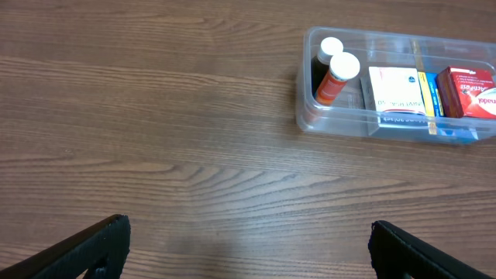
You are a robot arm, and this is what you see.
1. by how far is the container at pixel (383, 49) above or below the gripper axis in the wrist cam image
Up 1.1 inches.
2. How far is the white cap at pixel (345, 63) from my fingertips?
9.9 inches.
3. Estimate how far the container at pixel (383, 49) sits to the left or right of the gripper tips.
Right 8.0 inches.
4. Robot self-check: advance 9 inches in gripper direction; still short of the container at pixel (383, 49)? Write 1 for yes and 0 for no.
1
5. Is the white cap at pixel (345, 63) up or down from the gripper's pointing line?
Up.
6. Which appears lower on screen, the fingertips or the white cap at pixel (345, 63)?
The fingertips.
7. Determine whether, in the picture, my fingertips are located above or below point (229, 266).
Above.
